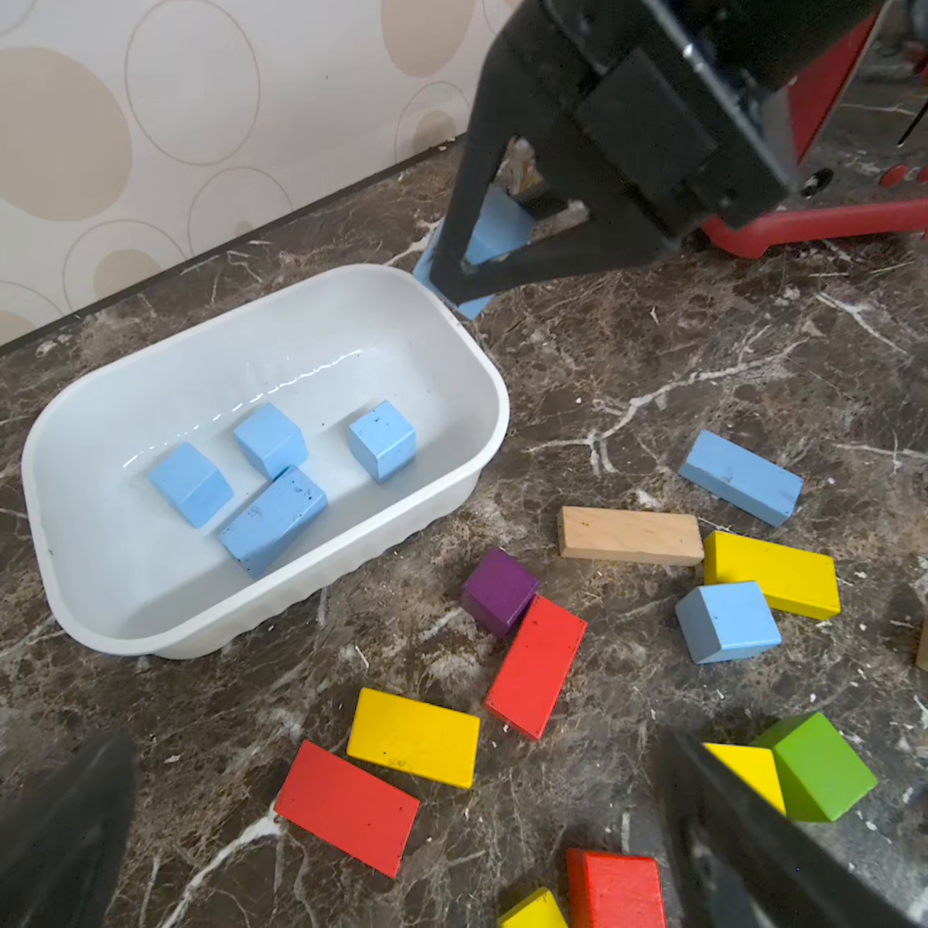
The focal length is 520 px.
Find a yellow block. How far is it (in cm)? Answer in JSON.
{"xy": [414, 737], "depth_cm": 24.6}
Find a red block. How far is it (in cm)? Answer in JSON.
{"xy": [346, 806], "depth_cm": 23.3}
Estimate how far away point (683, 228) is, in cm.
12.6
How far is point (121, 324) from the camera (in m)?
0.411
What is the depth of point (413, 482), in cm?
32.6
